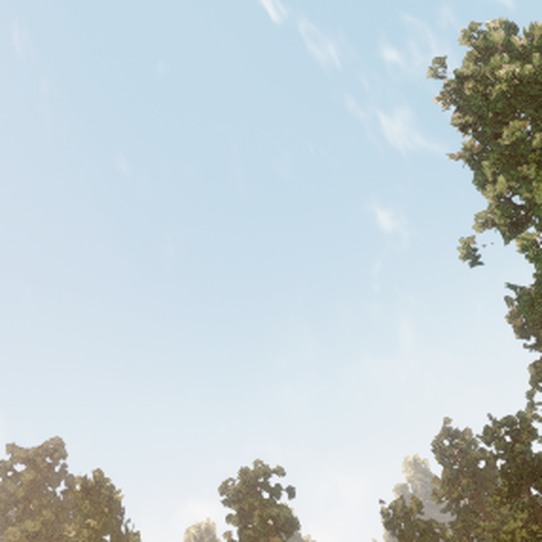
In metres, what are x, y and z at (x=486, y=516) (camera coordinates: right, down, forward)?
(19.06, 21.85, 48.70)

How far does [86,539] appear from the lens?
1857 inches

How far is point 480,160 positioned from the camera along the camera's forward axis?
4704 cm

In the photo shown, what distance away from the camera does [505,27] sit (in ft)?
168

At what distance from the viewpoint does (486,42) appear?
165ft

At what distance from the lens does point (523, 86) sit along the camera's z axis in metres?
44.2

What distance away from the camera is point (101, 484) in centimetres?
5236

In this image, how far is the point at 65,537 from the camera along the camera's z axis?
5287 cm

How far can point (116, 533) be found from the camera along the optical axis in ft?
158

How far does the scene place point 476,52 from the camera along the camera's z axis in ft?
164

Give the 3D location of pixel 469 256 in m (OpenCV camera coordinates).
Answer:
(14.33, -0.90, 42.68)
